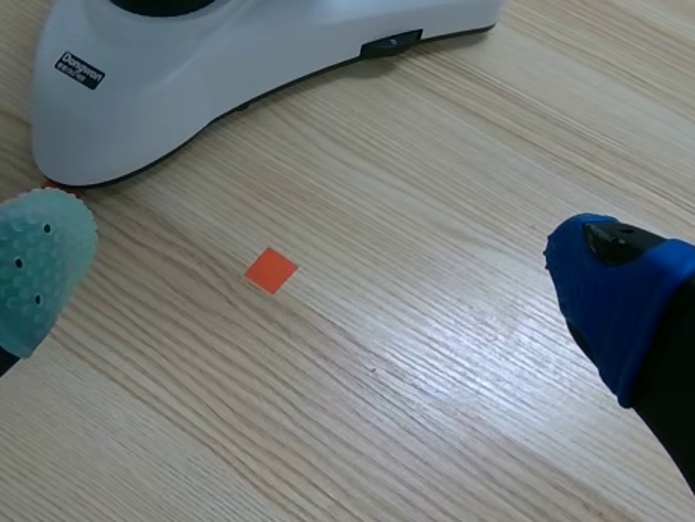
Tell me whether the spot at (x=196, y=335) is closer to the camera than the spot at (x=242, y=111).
yes
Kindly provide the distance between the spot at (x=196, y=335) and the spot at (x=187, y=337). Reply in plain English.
Approximately 0.4 centimetres.
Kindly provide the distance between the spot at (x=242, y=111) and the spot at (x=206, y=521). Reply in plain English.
Somewhere around 21.5 centimetres.
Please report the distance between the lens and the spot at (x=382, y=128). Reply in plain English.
It's roughly 35.2 centimetres from the lens.
